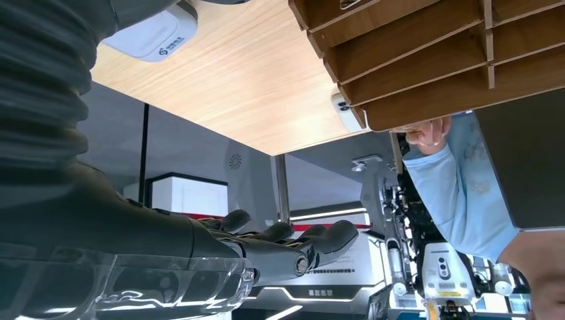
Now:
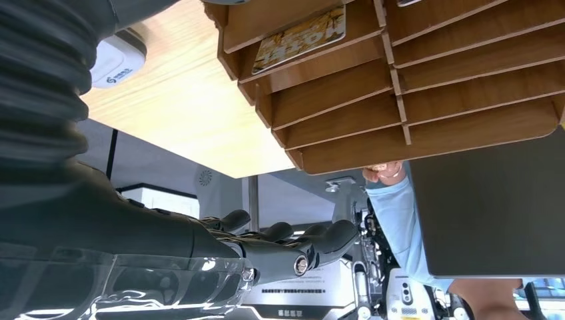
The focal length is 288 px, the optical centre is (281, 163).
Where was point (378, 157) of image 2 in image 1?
[454, 106]
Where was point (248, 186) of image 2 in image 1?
[276, 168]
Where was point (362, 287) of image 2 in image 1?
[397, 263]
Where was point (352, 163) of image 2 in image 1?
[423, 116]
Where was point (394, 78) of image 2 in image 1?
[487, 7]
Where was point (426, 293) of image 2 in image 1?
[464, 267]
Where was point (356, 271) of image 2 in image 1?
[390, 248]
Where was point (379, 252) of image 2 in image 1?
[410, 229]
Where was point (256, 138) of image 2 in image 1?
[298, 109]
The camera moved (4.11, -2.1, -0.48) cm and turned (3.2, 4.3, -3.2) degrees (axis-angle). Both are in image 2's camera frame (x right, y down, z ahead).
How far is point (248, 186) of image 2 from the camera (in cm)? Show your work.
In image 1: (276, 168)
Lens distortion: small
Without the rotation = (276, 168) rotated by (-3.2, -4.3, 3.2) degrees = (254, 183)
Disparity in x = 254 - 248 = 6 px, too small to triangulate
Depth by eye: about 226.2 cm
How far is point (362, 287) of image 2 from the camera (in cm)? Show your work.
In image 1: (397, 263)
Lens distortion: small
Without the rotation = (397, 263) rotated by (-3.2, -4.3, 3.2) degrees = (369, 284)
Disparity in x = 369 - 362 = 7 px, too small to triangulate
Depth by eye: about 202.7 cm
